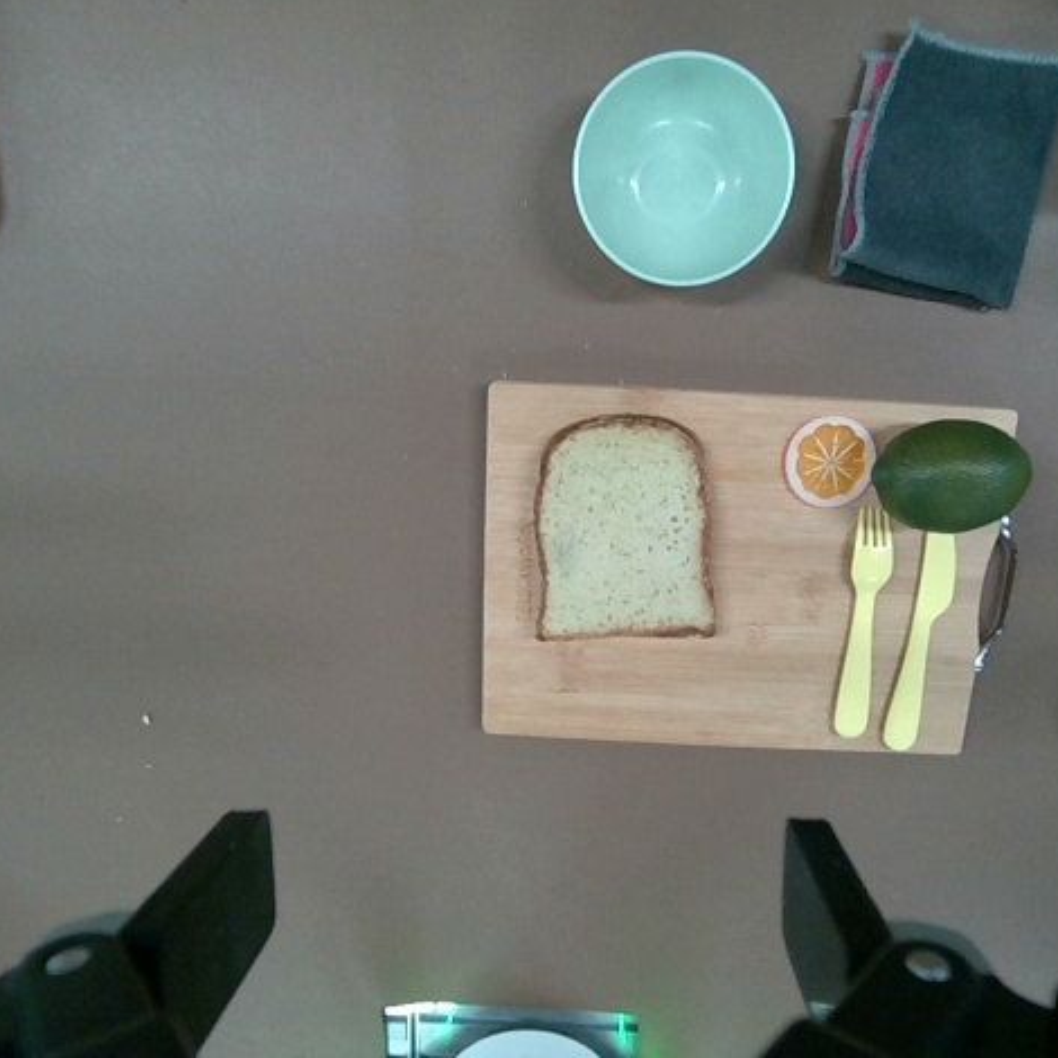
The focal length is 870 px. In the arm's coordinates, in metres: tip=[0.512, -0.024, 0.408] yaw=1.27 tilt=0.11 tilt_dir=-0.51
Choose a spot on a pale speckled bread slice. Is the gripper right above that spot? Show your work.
Pale speckled bread slice: pixel (624, 530)
Where the gripper would land: (583, 478)
Offset right in the picture ≈ 0.025 m
Offset up in the picture ≈ -0.034 m
Picture right, in the arm's axes = (cos(yaw), sin(yaw)) = (cos(1.27), sin(1.27)) = (0.296, 0.955)
Picture up, in the arm's axes = (-sin(yaw), cos(yaw)) = (-0.955, 0.296)
Move = offset right × picture right + offset up × picture up = 0.025 × (0.296, 0.955) + (-0.034) × (-0.955, 0.296) = (0.040, 0.014) m
Target = tip + move = (0.512, -0.024) + (0.040, 0.014) = (0.552, -0.010) m
Length of the move = √(0.040² + 0.014²) = 0.042 m
Lined up (within 0.02 m)? 0.042 ≥ 0.02, so no
